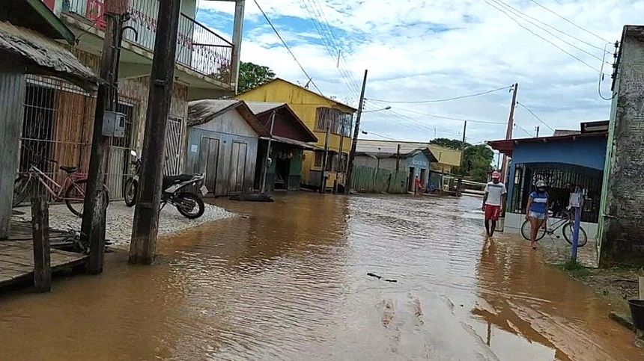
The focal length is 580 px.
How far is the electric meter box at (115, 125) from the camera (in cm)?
694.9
